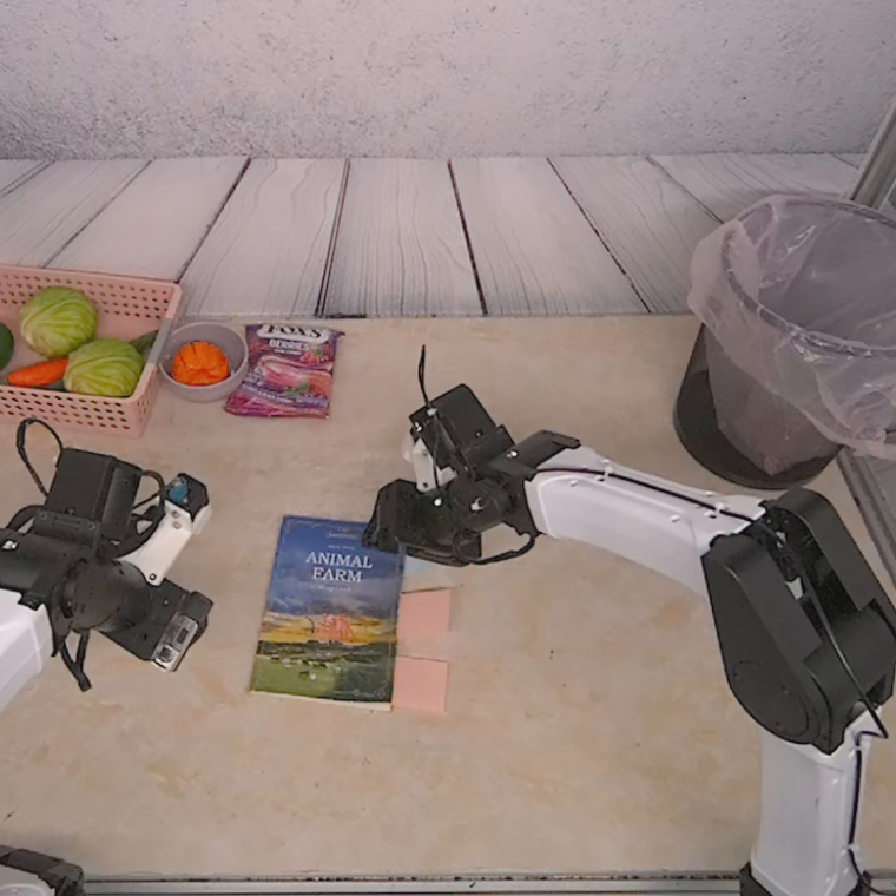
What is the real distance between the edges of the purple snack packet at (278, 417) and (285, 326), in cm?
12.5
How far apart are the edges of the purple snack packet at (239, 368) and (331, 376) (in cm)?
11.7
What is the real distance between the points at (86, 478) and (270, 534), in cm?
39.7
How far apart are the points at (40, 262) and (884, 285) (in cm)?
102.2
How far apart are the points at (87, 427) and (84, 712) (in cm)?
35.0
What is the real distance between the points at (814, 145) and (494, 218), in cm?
38.3
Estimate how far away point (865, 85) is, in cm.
100.8
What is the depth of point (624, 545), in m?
0.618
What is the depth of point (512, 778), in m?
0.844
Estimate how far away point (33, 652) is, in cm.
54.7
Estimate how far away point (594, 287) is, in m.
1.234
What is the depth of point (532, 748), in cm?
85.9
